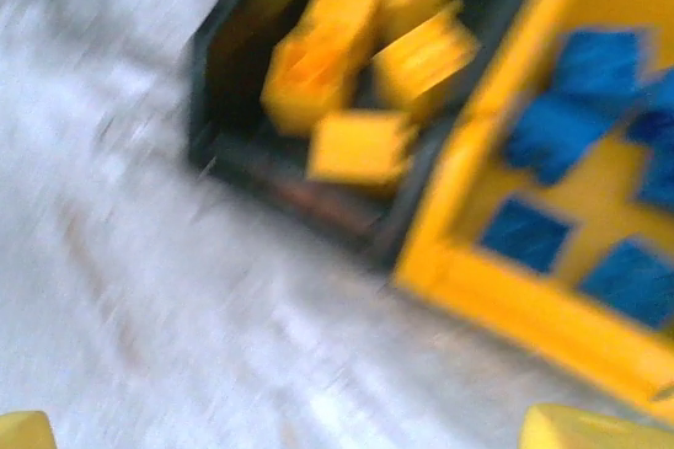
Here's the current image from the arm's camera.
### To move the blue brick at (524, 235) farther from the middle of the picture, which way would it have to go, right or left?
right

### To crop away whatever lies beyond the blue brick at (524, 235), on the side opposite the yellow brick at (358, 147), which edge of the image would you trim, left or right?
right

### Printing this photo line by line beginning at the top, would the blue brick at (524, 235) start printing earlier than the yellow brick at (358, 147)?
no

